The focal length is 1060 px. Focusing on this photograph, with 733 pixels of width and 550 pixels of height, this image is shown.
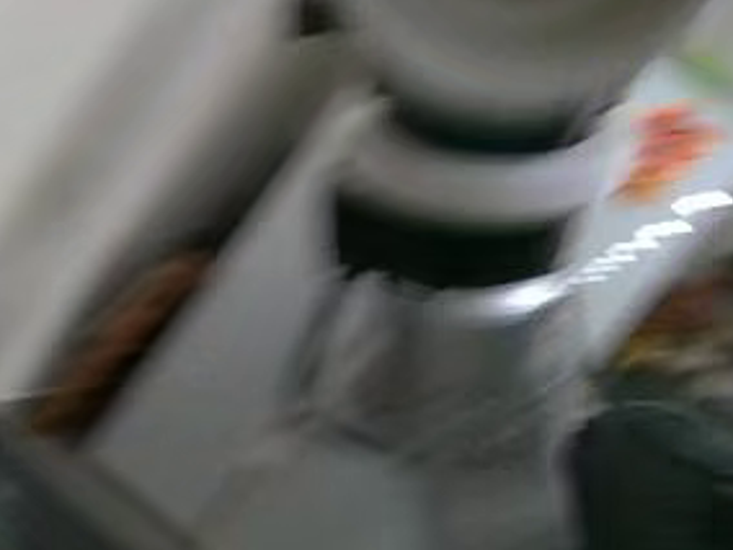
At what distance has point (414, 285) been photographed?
0.24 m

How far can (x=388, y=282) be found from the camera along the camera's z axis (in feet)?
0.82

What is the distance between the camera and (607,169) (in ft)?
0.72

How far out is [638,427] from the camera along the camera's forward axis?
0.09 metres

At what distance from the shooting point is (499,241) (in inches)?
8.98

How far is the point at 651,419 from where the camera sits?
9.2cm

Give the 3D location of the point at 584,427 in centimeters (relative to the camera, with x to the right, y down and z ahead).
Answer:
(2.1, 1.5, 10.4)

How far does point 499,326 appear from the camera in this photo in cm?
25.3

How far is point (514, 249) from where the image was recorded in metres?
0.23

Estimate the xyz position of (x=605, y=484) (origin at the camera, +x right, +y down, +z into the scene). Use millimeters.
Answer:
(21, 18, 94)

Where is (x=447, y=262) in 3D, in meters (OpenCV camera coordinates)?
(0.018, -0.003, 0.236)

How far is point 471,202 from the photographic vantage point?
219 mm
